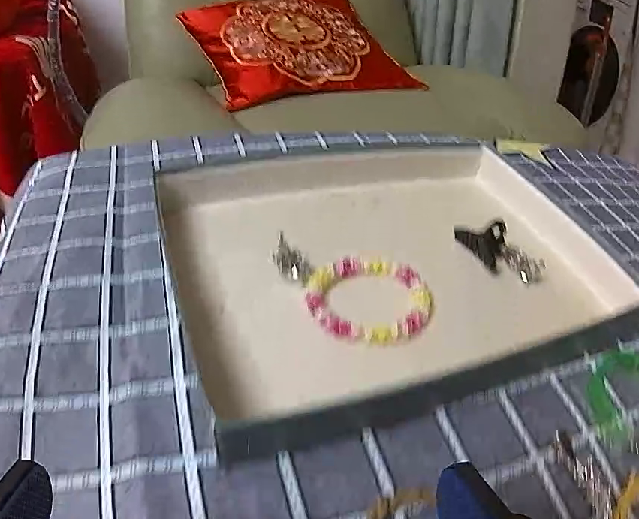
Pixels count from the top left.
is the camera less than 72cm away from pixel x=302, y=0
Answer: No.
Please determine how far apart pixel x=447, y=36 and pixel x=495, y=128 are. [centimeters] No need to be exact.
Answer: 57cm.
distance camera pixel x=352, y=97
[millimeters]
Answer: 842mm.
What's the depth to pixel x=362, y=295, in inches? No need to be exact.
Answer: 10in.
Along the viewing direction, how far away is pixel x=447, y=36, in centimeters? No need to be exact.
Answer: 121cm.
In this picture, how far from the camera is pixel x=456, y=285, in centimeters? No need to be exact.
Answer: 28cm.
